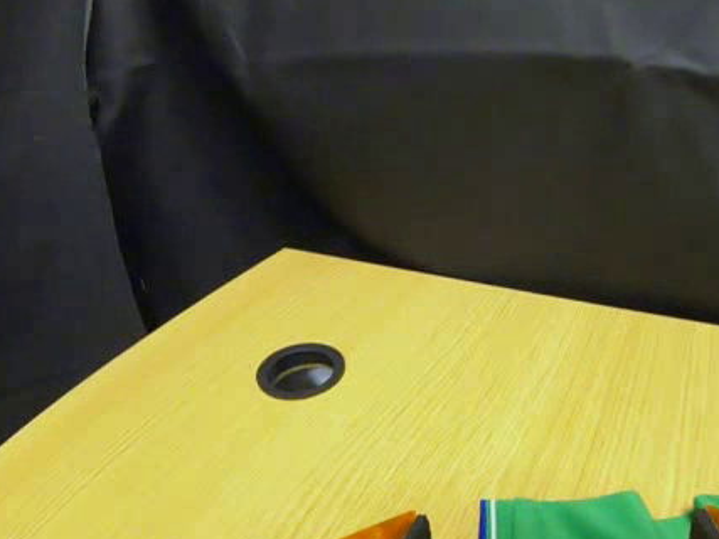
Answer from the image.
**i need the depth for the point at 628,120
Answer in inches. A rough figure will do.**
11 in.

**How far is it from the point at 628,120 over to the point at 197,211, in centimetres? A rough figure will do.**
43 cm.

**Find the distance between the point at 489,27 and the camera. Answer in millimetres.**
300 mm.

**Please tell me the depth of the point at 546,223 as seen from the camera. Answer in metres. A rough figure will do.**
0.34 m.

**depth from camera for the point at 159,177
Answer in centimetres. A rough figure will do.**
55 cm.

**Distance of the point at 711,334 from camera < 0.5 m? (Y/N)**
Y.

